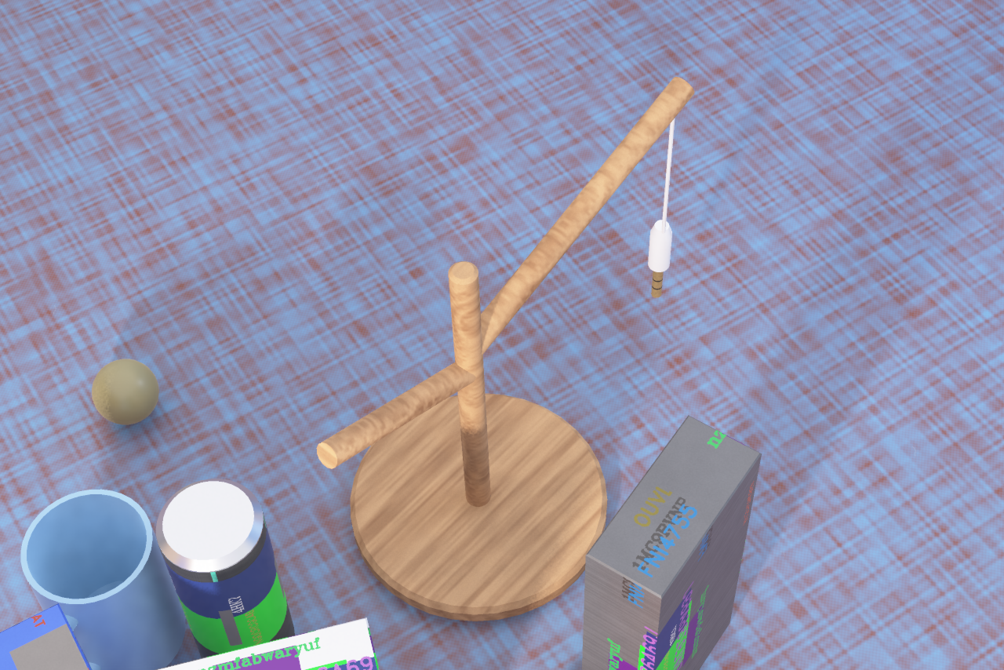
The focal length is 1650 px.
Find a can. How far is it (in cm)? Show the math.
Location: (223, 566)
Opposite edges: (171, 578), (273, 551)
Size in pixels = sqrt((273 - 171)^2 + (578 - 551)^2) = 106 px
Physical size ≈ 5.1 cm
Distance = focal length * physical size / size in pixels = 1650 * 5.1 / 106 = 79.4 cm
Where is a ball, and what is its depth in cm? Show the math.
Location: (125, 391)
Opposite edges: (92, 391), (158, 391)
Size in pixels = 158 - 92 = 66 px
Physical size ≈ 3.9 cm
Distance = focal length * physical size / size in pixels = 1650 * 3.9 / 66 = 97.5 cm
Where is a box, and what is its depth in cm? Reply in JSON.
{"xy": [671, 557], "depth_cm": 74.9}
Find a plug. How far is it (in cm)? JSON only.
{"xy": [659, 255], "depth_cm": 97.6}
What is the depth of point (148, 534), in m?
0.85
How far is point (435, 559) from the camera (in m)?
0.93
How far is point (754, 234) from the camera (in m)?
1.09
